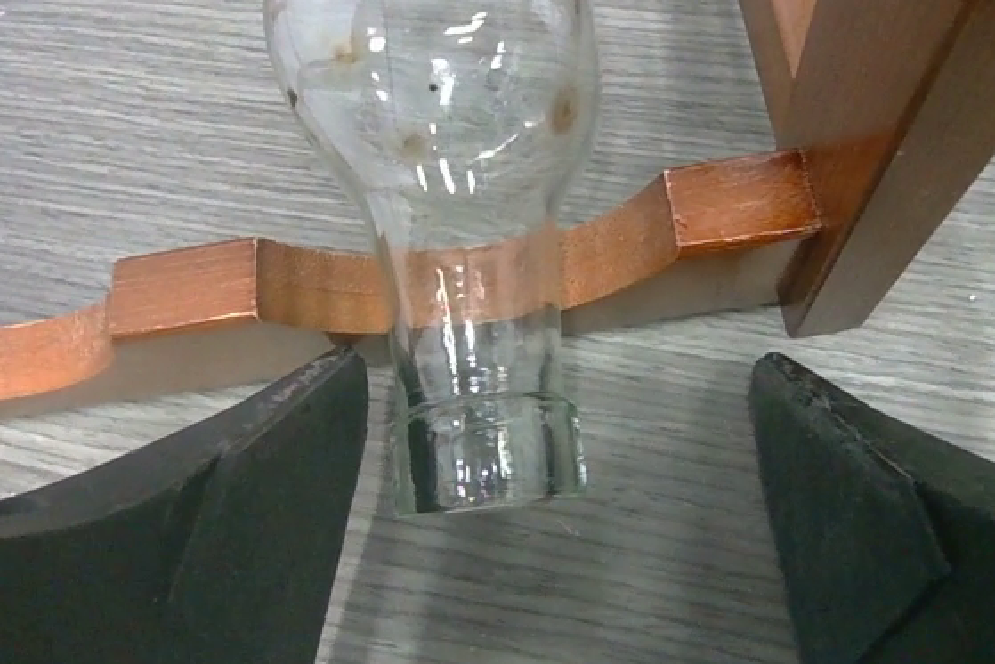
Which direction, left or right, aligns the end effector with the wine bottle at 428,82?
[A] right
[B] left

B

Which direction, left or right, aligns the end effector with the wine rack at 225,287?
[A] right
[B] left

B

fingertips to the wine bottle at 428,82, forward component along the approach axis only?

1.5 centimeters

